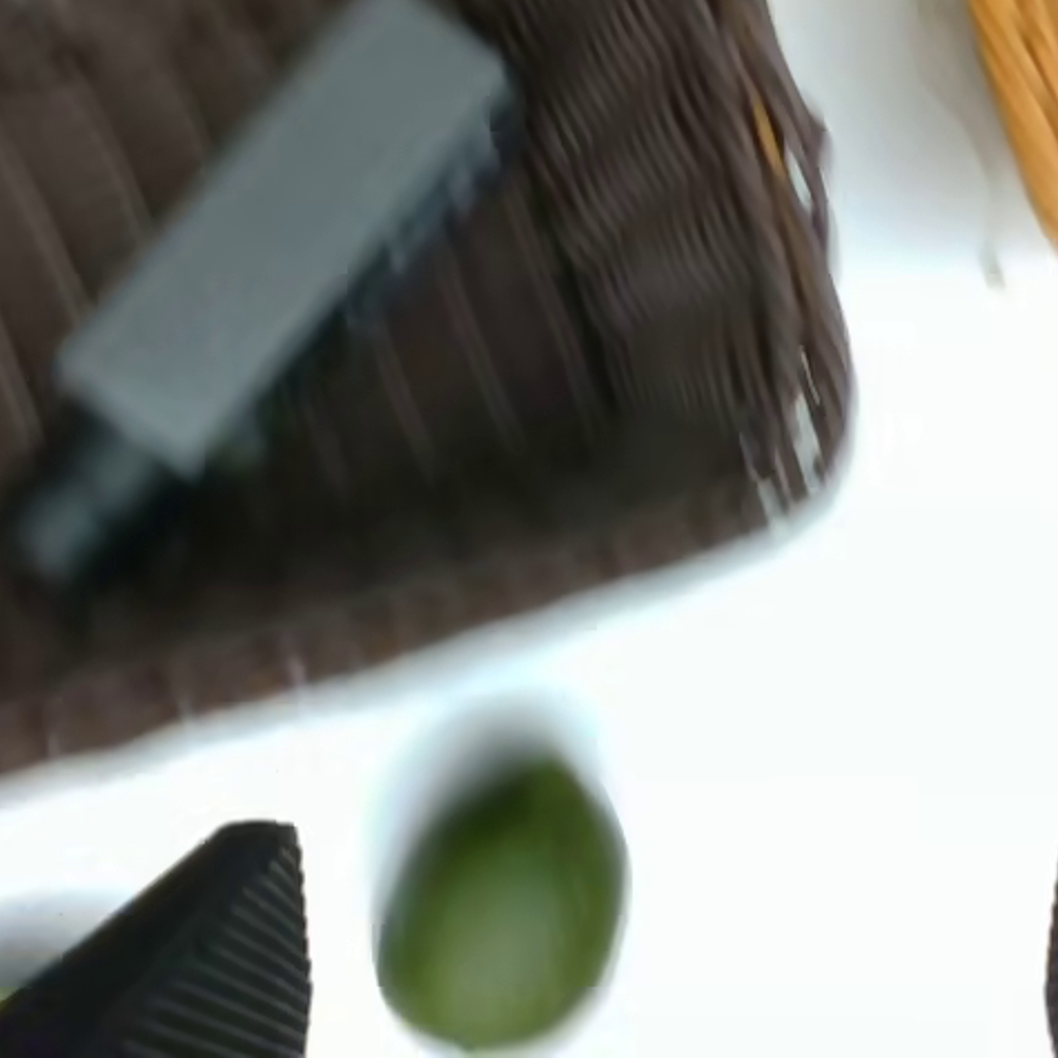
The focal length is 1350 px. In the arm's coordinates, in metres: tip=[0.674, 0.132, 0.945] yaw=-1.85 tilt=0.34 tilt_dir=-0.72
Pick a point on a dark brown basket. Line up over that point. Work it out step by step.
Dark brown basket: pixel (655, 321)
Spot straight below the gripper: (559, 636)
Gap right in the image ≈ 0.029 m
Gap up in the image ≈ 0.059 m
Image right, in the arm's axes = (cos(yaw), sin(yaw)) = (cos(-1.85), sin(-1.85)) = (-0.276, -0.961)
Image up, in the arm's axes = (-sin(yaw), cos(yaw)) = (0.961, -0.276)
Move = gap right * image right + gap up * image up = 0.029 * (-0.276, -0.961) + 0.059 * (0.961, -0.276) = (0.049, -0.044) m
Goal = tip + move = (0.674, 0.132) + (0.049, -0.044) = (0.723, 0.088) m
Distance to move = sqrt(0.049^2 + (-0.044)^2) = 0.066 m
Lined up to begin with (within 0.02 m)? 0.066 >= 0.02, so no
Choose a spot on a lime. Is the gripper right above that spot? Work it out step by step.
Lime: pixel (502, 900)
Spot straight below the gripper: (559, 636)
Gap right in the image ≈ -0.009 m
Gap up in the image ≈ -0.071 m
Image right, in the arm's axes = (cos(yaw), sin(yaw)) = (cos(-1.85), sin(-1.85)) = (-0.276, -0.961)
Image up, in the arm's axes = (-sin(yaw), cos(yaw)) = (0.961, -0.276)
Move = gap right * image right + gap up * image up = -0.009 * (-0.276, -0.961) + (-0.071) * (0.961, -0.276) = (-0.066, 0.028) m
Goal = tip + move = (0.674, 0.132) + (-0.066, 0.028) = (0.608, 0.160) m
Distance to move = sqrt((-0.066)^2 + 0.028^2) = 0.072 m
Lined up (within 0.02 m)? 0.072 >= 0.02, so no
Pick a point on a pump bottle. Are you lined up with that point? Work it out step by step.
Pump bottle: pixel (257, 243)
Spot straight below the gripper: (559, 636)
Gap right in the image ≈ -0.053 m
Gap up in the image ≈ 0.072 m
Image right, in the arm's axes = (cos(yaw), sin(yaw)) = (cos(-1.85), sin(-1.85)) = (-0.276, -0.961)
Image up, in the arm's axes = (-sin(yaw), cos(yaw)) = (0.961, -0.276)
Move = gap right * image right + gap up * image up = -0.053 * (-0.276, -0.961) + 0.072 * (0.961, -0.276) = (0.084, 0.031) m
Goal = tip + move = (0.674, 0.132) + (0.084, 0.031) = (0.758, 0.163) m
Distance to move = sqrt(0.084^2 + 0.031^2) = 0.090 m
Lined up (within 0.02 m)? 0.090 >= 0.02, so no
